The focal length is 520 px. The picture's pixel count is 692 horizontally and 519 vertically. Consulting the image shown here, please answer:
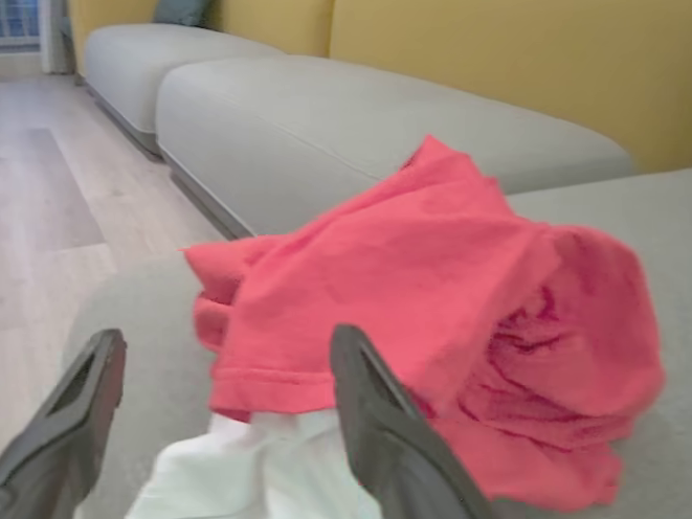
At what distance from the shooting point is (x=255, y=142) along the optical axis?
1.038 metres

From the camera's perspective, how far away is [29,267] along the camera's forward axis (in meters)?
1.089

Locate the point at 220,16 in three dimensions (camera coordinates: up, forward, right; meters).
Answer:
(1.177, 2.450, -0.597)

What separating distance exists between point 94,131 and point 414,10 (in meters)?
1.385

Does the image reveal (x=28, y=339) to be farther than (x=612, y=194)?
Yes

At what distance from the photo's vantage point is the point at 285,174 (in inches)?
37.41

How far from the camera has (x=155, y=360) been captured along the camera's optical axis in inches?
14.06

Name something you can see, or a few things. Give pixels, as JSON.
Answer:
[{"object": "clothing", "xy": [424, 321]}]

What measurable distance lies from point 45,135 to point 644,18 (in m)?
1.999

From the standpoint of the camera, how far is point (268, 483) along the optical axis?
227 mm

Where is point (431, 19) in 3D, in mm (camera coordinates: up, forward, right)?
(624, 1440, 215)

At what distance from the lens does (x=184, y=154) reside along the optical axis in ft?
4.666

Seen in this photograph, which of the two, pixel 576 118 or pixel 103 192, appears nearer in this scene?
pixel 576 118

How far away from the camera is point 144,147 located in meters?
1.840

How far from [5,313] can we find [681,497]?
105.6 cm

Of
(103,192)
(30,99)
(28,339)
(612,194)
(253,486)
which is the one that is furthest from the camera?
(30,99)

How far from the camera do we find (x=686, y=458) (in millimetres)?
327

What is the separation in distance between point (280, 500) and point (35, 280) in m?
1.053
